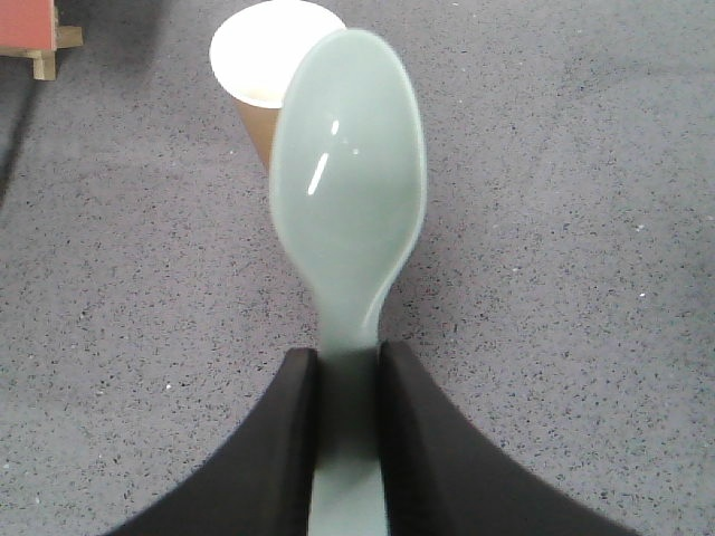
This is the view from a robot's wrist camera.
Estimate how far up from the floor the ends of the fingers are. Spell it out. Two hundred sixty millimetres
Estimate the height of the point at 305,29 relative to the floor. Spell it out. One hundred two millimetres
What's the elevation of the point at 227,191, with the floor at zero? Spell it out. Zero millimetres
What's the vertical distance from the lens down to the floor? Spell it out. Three hundred eighty-one millimetres
